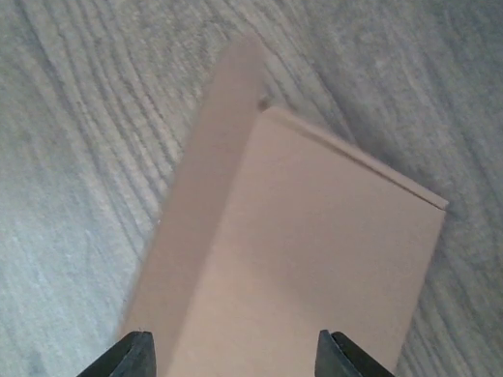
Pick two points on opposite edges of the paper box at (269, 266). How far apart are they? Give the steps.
True span ~ 16.9 cm
Edge pixels: (159, 227), (410, 316)
Span in the image = sqrt((410 - 159)**2 + (316 - 227)**2) = 266 px
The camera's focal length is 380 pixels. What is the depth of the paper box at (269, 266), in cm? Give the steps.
Distance from the camera = focal length * true span / span in the image = 380 * 16.9 / 266 = 24.1 cm
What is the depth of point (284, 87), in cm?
24.7
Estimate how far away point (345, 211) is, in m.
0.241
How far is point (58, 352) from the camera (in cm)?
24.1
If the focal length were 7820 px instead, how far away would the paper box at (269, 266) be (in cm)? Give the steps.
Distance from the camera = focal length * true span / span in the image = 7820 * 16.9 / 266 = 496.8 cm
